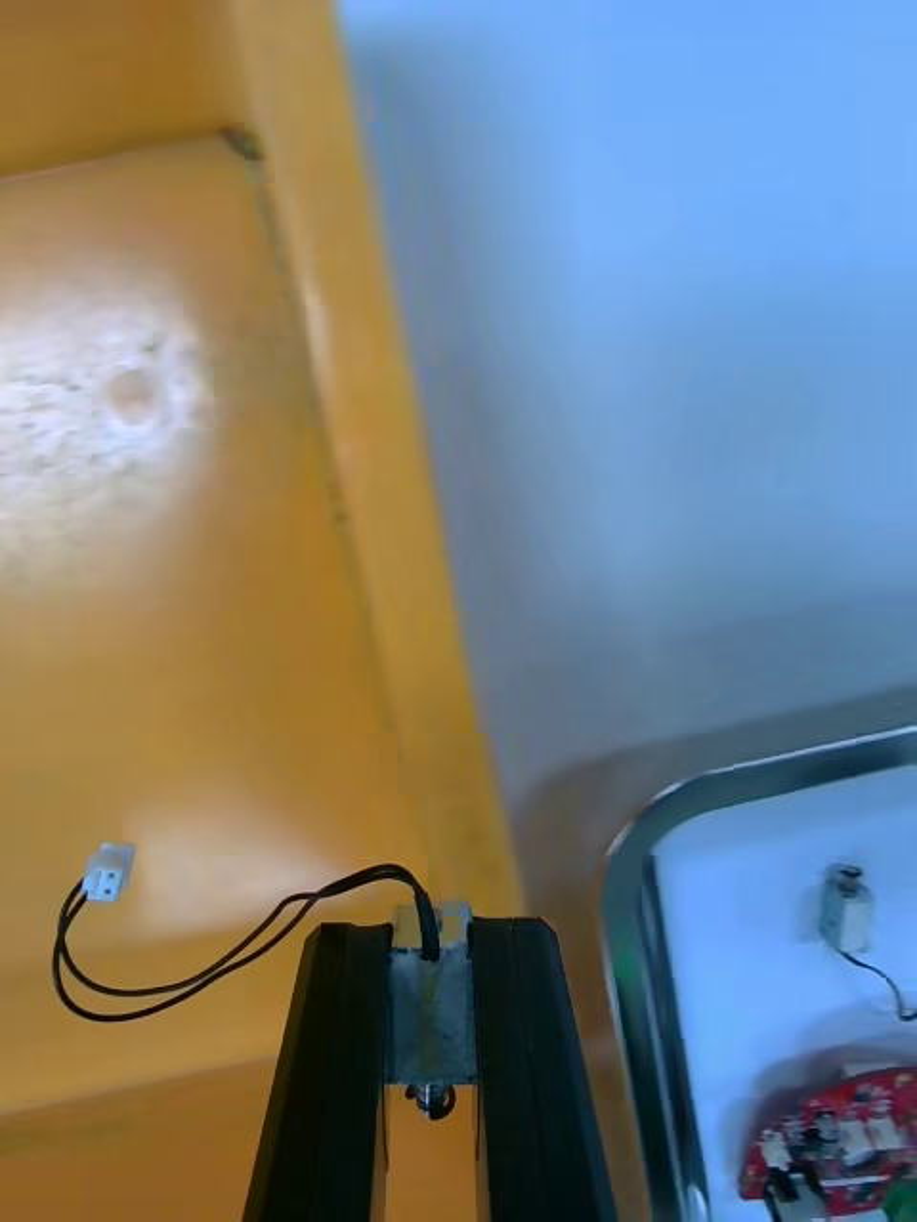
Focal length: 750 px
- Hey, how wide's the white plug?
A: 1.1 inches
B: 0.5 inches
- B
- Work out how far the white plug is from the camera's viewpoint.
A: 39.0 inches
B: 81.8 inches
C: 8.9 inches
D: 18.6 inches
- C
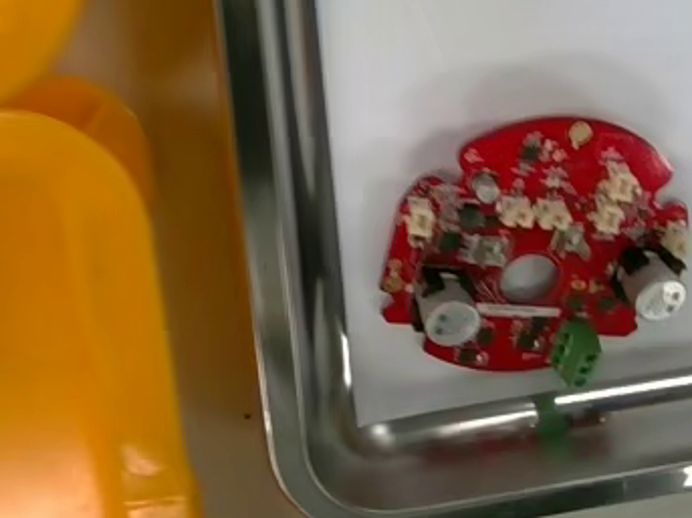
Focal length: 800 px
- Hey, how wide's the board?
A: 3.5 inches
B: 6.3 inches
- A
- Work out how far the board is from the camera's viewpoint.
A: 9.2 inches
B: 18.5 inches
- A
